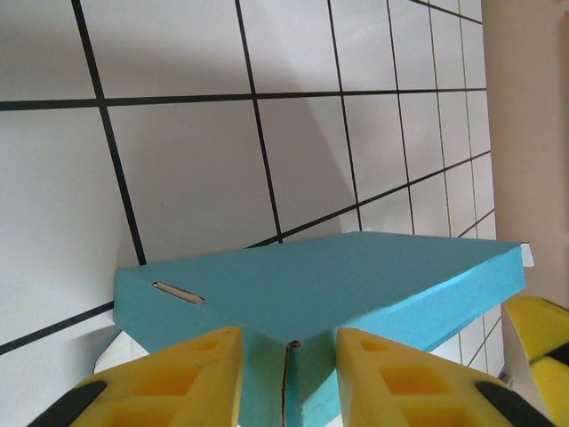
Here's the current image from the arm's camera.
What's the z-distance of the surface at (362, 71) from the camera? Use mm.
327 mm.

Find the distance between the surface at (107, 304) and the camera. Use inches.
7.0 in.

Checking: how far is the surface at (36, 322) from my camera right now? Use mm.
157 mm.

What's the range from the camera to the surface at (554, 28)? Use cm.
52.4 cm.

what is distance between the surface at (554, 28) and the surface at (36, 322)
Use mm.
715 mm.

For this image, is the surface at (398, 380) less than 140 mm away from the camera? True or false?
True.

